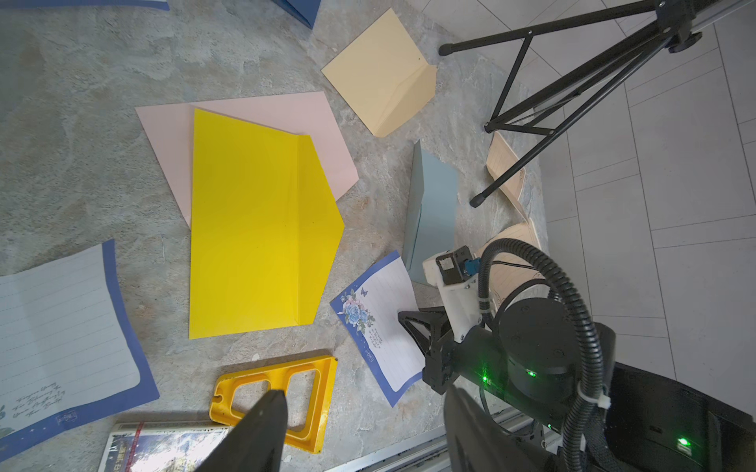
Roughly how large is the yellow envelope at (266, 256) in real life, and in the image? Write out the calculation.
Actual span ≈ 21.7 cm
Edge pixels: (265, 329), (269, 128)
Apparent span = √((269 − 265)² + (329 − 128)²) = 201 px
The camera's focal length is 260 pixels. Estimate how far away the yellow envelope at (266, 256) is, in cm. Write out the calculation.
Distance = focal length × actual span ÷ apparent span = 260 × 21.7 ÷ 201 = 28.1 cm
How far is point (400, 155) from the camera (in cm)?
43.2
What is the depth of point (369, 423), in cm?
34.2
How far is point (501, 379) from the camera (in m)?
0.253
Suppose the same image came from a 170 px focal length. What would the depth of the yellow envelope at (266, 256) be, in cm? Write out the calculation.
Distance = focal length × actual span ÷ apparent span = 170 × 21.7 ÷ 201 = 18.4 cm
